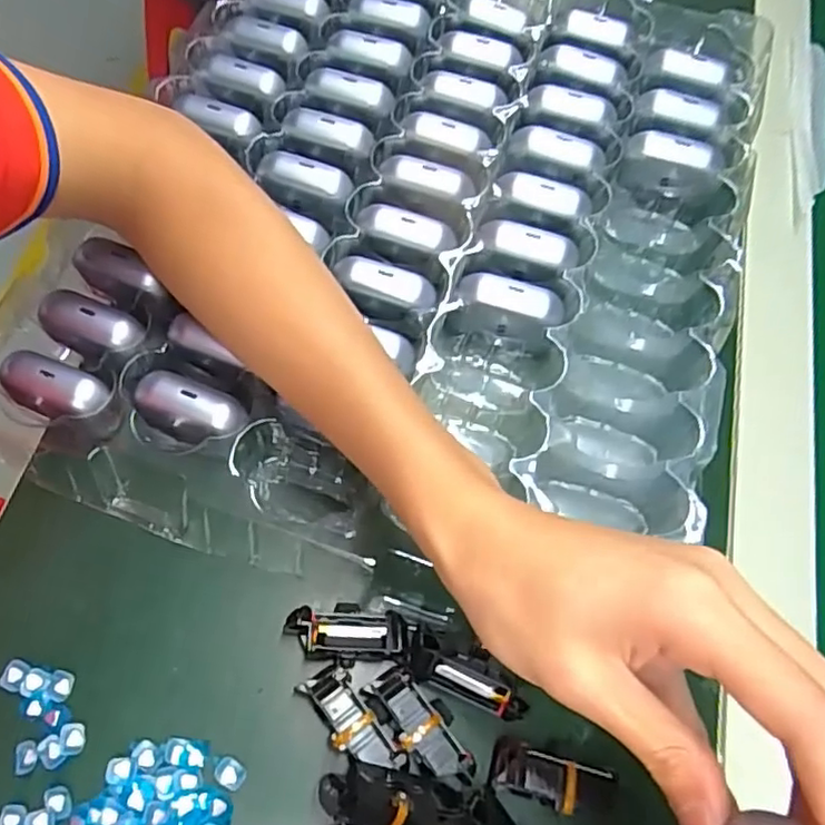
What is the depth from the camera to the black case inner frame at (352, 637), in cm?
30.7
